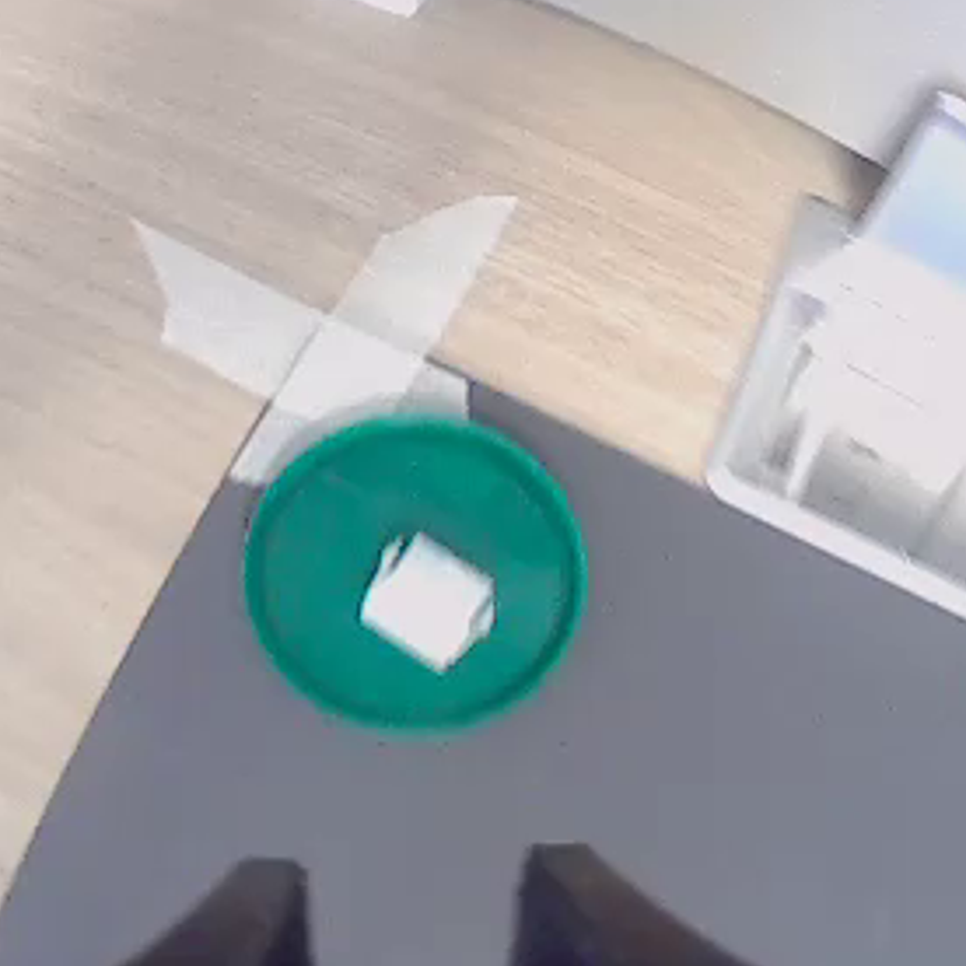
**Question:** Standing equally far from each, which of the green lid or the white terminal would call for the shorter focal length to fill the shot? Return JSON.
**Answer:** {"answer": "the green lid"}

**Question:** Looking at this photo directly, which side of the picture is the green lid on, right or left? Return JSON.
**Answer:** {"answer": "left"}

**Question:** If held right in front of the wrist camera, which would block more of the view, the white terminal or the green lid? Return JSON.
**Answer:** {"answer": "the green lid"}

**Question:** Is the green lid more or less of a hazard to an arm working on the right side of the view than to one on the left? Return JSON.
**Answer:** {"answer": "less"}

